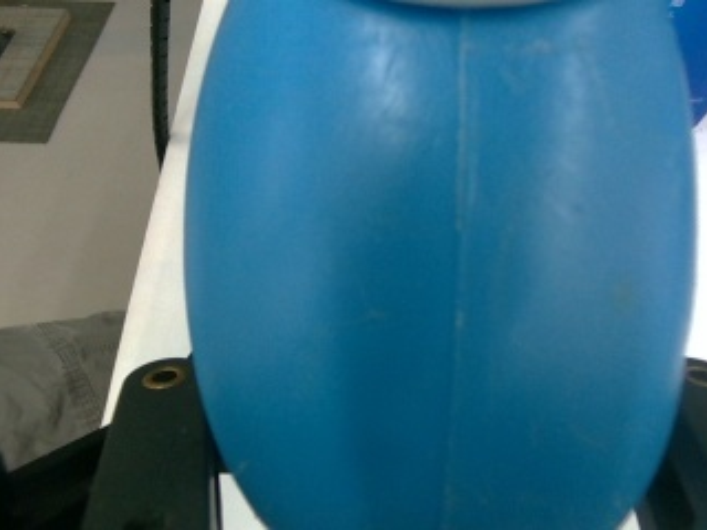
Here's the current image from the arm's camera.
Can you estimate how far the blue bottle at x=442, y=255 is from the spot at pixel x=20, y=144?
=> Estimated: 1.51 meters.
Tell me the distance from the viewpoint to the spot at pixel x=98, y=204.
=> The depth is 1.15 meters.
what is distance of the blue bottle at x=442, y=255 to the camera
=> About 0.05 meters.
Along the viewing direction, how far away is the spot at pixel x=100, y=25?
=> Roughly 1.49 meters.
Compute the depth of the spot at pixel x=85, y=98 in camera coordinates.
=> Its depth is about 1.33 meters.
